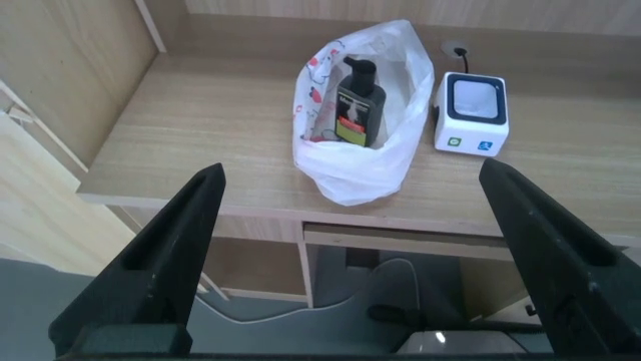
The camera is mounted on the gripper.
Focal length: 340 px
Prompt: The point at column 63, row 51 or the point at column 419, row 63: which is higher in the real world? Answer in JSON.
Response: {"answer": "point at column 63, row 51"}

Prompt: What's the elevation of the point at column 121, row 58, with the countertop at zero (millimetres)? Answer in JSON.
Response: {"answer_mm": 45}

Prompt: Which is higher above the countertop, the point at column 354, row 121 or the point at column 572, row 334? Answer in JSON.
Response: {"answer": "point at column 572, row 334"}

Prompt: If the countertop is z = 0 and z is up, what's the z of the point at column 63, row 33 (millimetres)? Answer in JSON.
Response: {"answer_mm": 130}

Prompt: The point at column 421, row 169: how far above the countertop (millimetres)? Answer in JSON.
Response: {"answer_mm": 0}

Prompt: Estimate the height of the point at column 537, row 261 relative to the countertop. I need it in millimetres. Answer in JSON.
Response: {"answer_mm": 307}

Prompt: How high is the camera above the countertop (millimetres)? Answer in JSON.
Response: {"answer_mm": 398}

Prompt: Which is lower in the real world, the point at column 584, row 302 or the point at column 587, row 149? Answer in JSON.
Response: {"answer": "point at column 587, row 149"}

